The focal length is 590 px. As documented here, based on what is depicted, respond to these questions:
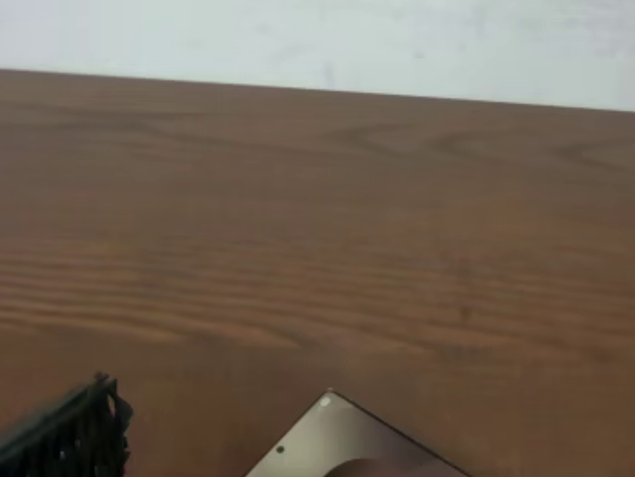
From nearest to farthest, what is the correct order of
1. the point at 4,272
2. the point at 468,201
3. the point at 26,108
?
the point at 4,272 < the point at 468,201 < the point at 26,108

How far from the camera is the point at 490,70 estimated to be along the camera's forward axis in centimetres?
57.3

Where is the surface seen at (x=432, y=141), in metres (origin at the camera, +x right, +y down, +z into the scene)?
(0.103, -0.087, 0.520)

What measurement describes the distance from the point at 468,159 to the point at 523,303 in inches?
7.06

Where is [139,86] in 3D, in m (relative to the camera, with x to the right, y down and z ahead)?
(-0.172, -0.150, 0.610)

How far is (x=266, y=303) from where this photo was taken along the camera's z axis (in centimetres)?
35.5

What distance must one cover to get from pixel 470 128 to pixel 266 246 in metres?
0.251

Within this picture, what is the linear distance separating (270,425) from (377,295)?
0.105m

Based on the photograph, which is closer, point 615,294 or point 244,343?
point 244,343

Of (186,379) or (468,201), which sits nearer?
(186,379)

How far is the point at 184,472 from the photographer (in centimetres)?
27.1

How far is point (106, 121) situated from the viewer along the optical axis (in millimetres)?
549

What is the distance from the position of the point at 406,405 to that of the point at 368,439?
3.4 centimetres

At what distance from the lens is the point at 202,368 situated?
1.042ft

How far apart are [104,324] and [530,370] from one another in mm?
232

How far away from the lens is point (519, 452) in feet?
0.880

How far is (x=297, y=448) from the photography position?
0.266m

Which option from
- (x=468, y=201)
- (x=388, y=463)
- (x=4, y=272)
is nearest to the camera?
(x=388, y=463)

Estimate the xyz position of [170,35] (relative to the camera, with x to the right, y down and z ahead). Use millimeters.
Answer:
(-141, -198, 596)

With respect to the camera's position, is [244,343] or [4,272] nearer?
[244,343]

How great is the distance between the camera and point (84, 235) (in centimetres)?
41.1

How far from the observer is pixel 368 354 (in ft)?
1.052

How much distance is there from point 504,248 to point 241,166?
0.715ft
